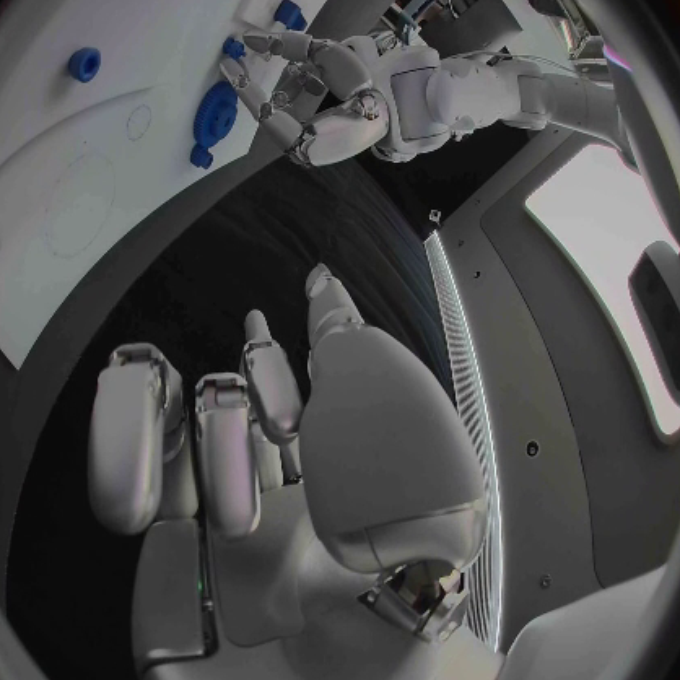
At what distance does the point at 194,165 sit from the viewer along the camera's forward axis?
0.540ft

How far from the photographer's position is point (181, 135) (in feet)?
0.428

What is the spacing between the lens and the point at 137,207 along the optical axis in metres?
0.124

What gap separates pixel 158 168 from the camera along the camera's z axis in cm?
12.6

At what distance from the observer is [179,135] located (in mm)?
129

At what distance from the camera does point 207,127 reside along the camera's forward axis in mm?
144

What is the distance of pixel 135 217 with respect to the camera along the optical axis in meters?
0.128

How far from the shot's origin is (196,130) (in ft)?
0.459
